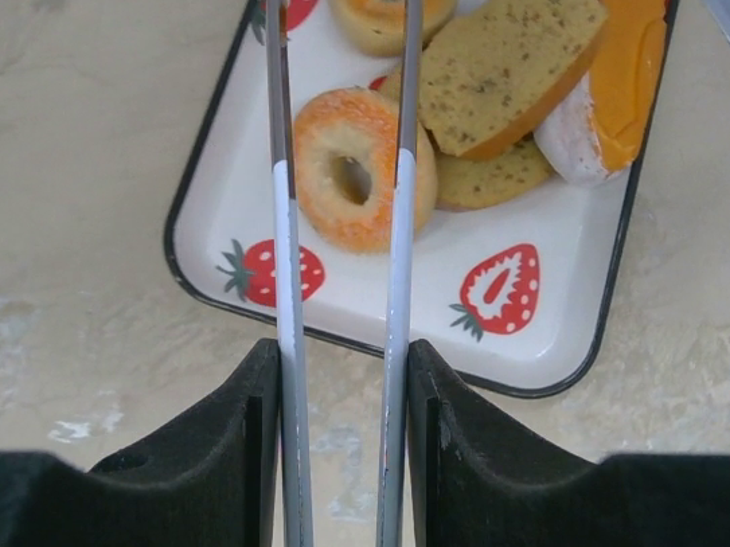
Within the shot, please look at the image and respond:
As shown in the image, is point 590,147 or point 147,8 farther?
point 147,8

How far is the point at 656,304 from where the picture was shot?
35.7 centimetres

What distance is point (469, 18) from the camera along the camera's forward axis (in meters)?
0.331

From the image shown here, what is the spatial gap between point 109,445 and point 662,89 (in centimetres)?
41.3

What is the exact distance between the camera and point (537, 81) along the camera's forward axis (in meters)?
0.302

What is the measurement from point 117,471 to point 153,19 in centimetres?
39.3

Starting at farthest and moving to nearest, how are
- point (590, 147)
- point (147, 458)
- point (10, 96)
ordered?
point (10, 96), point (590, 147), point (147, 458)

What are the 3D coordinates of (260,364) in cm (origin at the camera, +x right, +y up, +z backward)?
(-2.2, -1.9, -12.1)

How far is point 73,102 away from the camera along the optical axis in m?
0.378

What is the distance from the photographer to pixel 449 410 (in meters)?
0.096

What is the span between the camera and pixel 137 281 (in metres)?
0.356

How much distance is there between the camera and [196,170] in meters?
0.355

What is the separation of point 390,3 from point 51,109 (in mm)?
229

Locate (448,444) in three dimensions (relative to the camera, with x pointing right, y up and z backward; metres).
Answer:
(0.012, -0.026, -0.086)

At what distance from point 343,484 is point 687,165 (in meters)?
0.293

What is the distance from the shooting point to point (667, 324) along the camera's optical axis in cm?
35.5

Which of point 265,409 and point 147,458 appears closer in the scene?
point 147,458

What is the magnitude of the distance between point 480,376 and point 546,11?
199 millimetres

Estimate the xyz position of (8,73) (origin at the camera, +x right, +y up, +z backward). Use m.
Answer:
(-0.238, 0.133, -0.382)

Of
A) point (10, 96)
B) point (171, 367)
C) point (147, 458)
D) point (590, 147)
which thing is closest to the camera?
point (147, 458)

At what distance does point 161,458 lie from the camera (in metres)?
0.074

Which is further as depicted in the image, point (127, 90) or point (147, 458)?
point (127, 90)

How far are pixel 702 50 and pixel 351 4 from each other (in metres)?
0.236
